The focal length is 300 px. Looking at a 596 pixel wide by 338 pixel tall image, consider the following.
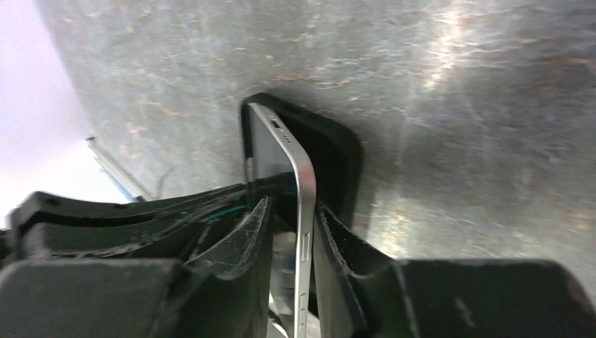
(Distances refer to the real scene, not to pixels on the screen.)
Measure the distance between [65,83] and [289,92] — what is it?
551 mm

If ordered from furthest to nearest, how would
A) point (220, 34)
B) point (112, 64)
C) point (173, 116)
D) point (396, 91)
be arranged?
point (112, 64) → point (173, 116) → point (220, 34) → point (396, 91)

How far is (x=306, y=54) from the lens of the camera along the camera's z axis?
0.432ft

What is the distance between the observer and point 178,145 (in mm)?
281

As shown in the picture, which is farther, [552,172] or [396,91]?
[396,91]

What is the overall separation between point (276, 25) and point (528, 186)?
116 millimetres

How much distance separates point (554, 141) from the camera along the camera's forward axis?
85mm

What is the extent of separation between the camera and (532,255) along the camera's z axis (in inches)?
4.08

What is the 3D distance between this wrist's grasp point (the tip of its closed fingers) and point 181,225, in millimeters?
70

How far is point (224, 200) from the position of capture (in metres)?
0.195

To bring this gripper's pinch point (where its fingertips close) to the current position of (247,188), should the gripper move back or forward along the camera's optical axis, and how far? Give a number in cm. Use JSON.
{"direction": "forward", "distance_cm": 5.1}

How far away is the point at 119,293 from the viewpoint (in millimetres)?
32

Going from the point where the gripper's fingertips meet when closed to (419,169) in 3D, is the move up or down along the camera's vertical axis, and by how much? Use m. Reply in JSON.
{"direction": "up", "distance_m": 0.018}

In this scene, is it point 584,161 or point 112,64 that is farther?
point 112,64

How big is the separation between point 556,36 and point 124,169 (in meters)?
0.545

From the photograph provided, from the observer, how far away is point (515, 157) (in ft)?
0.307

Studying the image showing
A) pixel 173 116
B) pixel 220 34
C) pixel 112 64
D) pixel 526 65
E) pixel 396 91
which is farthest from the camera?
pixel 112 64

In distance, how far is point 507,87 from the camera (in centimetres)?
8.7

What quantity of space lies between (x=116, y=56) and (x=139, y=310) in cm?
32.8

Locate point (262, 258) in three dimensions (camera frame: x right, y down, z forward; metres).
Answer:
(-0.012, 0.031, 0.104)

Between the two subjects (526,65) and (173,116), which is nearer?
(526,65)

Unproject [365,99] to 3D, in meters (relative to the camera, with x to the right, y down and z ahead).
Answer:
(0.028, -0.028, 0.122)

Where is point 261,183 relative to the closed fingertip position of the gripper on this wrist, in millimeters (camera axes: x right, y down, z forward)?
(-18, -10, 18)

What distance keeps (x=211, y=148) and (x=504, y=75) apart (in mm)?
196

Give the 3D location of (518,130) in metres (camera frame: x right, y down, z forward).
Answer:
(0.066, -0.012, 0.090)

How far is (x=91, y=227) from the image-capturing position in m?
0.151

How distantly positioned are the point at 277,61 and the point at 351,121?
0.154 ft
